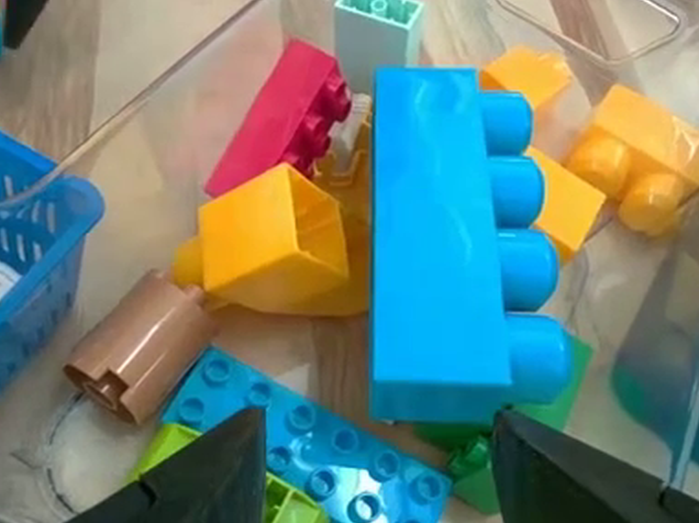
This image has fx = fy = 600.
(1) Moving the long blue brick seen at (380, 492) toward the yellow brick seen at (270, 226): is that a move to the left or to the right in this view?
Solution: left
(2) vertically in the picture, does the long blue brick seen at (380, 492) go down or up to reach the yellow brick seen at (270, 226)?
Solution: up
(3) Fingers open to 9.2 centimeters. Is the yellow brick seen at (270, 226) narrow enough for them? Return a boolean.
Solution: True
